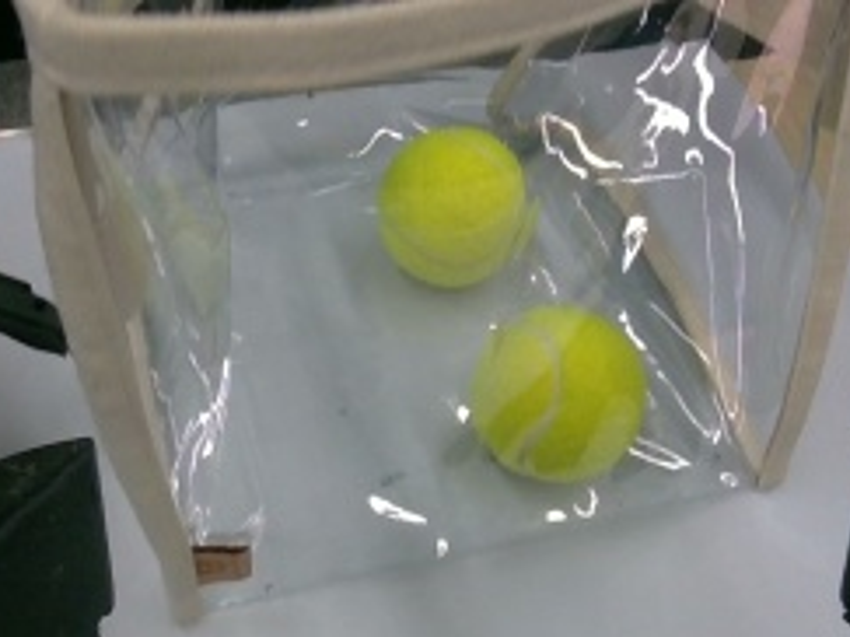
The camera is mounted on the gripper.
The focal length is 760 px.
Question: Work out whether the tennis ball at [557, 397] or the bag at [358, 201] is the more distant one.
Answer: It's the bag.

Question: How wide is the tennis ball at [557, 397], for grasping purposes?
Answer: About 6 centimetres across.

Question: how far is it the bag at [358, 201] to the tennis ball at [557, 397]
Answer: About 16 centimetres.

